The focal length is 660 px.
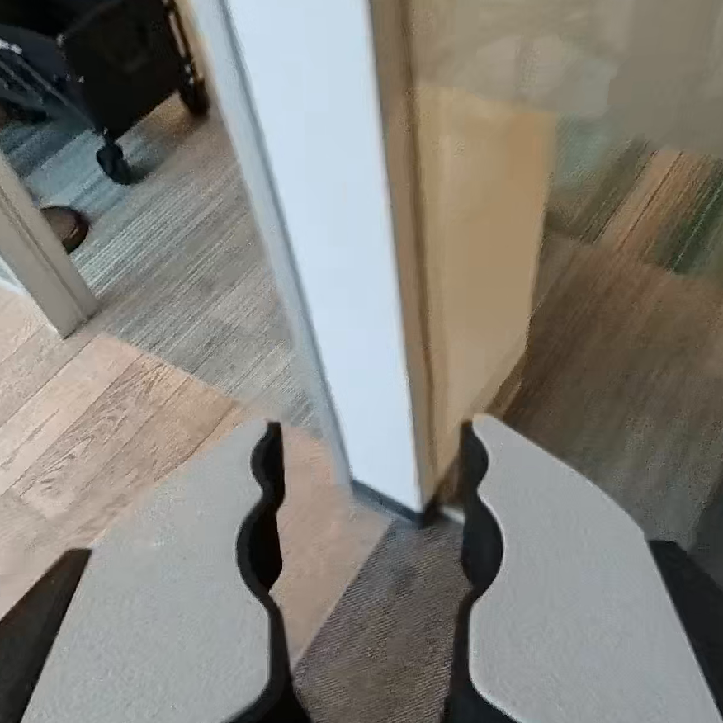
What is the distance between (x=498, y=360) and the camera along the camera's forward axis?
4.511 feet

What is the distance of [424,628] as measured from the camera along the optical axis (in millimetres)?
1236

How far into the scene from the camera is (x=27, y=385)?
69.40 inches

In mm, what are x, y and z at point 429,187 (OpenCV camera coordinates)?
(81, -190, 814)

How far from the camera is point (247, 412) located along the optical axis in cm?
162.9

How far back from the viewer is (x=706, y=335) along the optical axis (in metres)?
1.627

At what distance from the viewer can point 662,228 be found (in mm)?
1874

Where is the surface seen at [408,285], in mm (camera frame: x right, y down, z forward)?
(63, -85, 876)

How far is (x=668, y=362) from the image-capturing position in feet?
5.205

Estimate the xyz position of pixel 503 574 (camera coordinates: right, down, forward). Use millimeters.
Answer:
(19, 29, 84)

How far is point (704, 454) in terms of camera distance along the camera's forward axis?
142.1 centimetres

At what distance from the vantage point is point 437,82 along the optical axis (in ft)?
2.293
